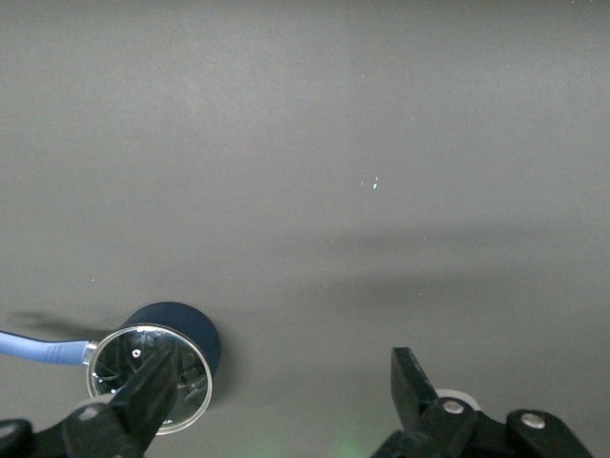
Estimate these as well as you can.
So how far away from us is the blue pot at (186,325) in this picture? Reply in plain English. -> In camera coordinates, the blue pot at (186,325) has a depth of 53.3 centimeters.
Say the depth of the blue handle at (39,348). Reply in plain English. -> The blue handle at (39,348) lies at roughly 49.0 centimeters from the camera.
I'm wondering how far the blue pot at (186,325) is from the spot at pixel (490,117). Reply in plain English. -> The vector from the spot at pixel (490,117) to the blue pot at (186,325) has a length of 51.9 centimeters.
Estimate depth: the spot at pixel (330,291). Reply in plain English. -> The spot at pixel (330,291) lies at roughly 56.6 centimeters from the camera.
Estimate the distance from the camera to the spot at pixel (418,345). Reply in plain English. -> The distance between the camera and the spot at pixel (418,345) comes out to 59.0 centimeters.
